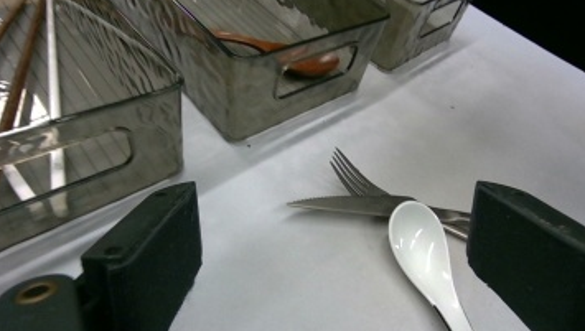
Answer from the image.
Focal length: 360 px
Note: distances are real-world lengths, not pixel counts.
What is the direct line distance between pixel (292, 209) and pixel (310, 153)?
56 millimeters
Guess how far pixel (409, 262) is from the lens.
225 millimeters
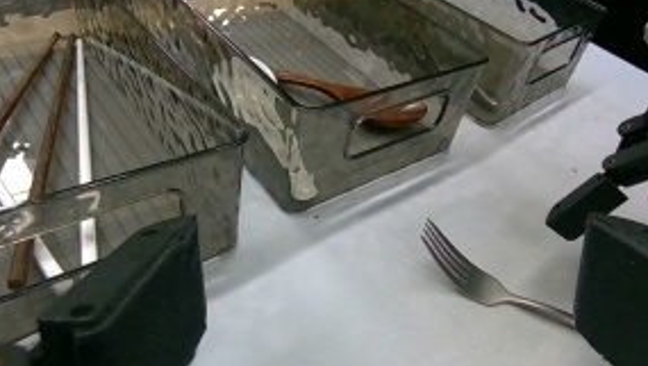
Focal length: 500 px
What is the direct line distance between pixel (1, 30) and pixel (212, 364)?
308 millimeters
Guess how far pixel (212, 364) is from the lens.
223 millimeters
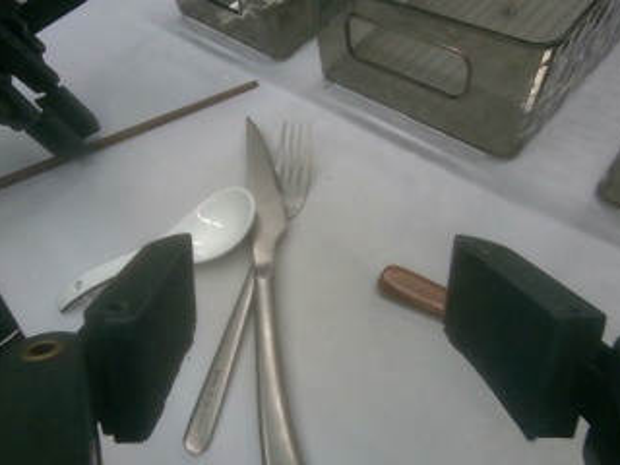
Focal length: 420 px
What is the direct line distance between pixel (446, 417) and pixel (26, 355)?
174 millimeters
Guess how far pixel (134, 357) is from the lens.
66 millimeters
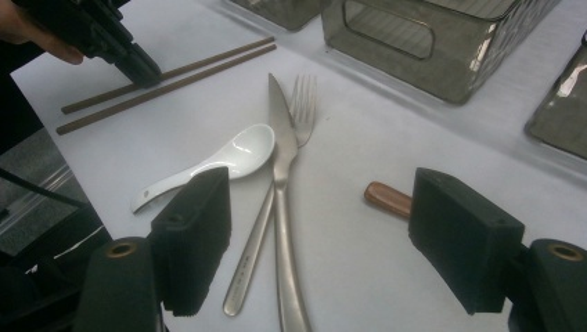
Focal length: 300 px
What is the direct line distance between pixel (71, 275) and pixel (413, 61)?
367 millimeters
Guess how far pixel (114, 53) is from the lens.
285 millimeters
